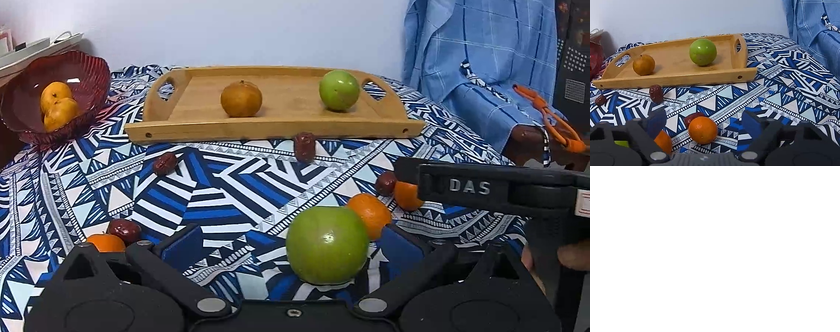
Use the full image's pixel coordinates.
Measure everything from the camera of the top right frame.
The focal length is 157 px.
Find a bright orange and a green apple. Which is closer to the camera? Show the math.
Bright orange: pixel (702, 130), depth ≈ 17.4 cm
Green apple: pixel (702, 52), depth ≈ 31.7 cm
Comparison: 17.4 < 31.7
Closer to the camera: bright orange
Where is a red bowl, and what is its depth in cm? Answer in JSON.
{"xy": [595, 53], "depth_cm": 49.3}
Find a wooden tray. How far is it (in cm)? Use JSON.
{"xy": [723, 77], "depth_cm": 27.6}
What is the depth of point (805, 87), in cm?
25.1
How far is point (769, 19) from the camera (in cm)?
64.6
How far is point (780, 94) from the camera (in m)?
0.242
